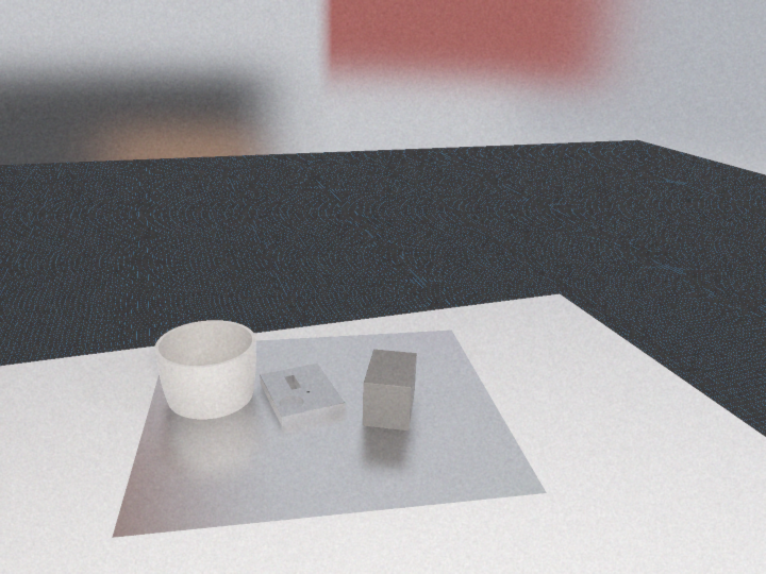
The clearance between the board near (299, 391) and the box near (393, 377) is 1 in.
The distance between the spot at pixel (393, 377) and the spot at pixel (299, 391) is 6 in.
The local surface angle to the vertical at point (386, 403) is 0 deg.
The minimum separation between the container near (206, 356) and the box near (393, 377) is 6 in.
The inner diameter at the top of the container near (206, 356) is 5 in.
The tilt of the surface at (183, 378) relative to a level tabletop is 88 deg.
